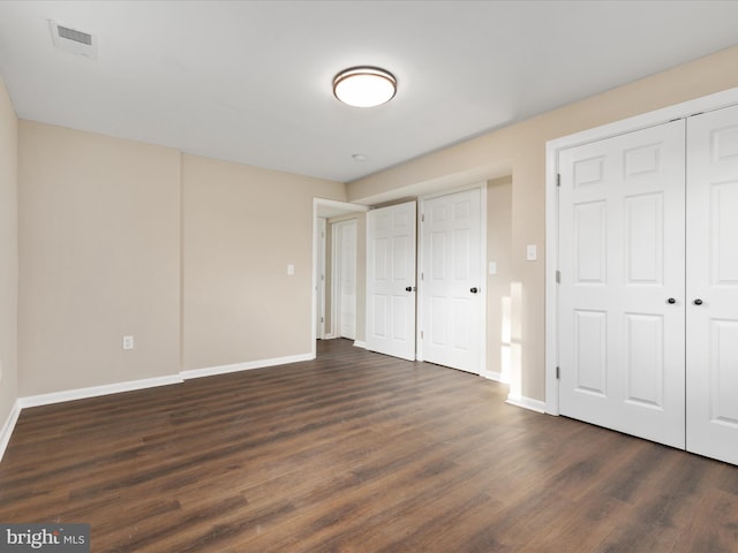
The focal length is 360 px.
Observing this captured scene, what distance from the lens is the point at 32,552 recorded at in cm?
141

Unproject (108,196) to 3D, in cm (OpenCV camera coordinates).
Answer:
(-244, -75, 338)

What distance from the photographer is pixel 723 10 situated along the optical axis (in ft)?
5.85

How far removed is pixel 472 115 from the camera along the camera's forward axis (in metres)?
2.95

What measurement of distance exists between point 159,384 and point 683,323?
438 centimetres

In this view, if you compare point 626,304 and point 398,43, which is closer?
point 398,43

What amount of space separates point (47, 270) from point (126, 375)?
3.76 ft

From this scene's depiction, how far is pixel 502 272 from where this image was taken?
3844 mm

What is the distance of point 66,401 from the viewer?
3.14m

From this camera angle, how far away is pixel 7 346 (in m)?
2.53

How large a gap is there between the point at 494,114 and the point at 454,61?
2.91 feet

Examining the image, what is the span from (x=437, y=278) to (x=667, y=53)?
2870 millimetres

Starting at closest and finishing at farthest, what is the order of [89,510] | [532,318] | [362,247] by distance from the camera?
[89,510] < [532,318] < [362,247]

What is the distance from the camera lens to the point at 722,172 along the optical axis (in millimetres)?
2129

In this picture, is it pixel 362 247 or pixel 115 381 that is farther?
pixel 362 247

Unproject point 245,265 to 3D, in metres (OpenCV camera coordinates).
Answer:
(-1.47, -0.13, 4.29)

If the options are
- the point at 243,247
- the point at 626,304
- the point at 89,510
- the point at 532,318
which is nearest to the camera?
the point at 89,510

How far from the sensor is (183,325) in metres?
3.86

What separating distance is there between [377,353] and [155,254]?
10.0 ft

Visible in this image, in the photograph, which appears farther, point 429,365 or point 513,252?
point 429,365

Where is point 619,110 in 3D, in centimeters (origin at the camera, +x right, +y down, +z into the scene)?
(176, -117, 252)

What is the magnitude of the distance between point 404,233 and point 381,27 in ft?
10.1

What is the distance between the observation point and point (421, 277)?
4684 mm
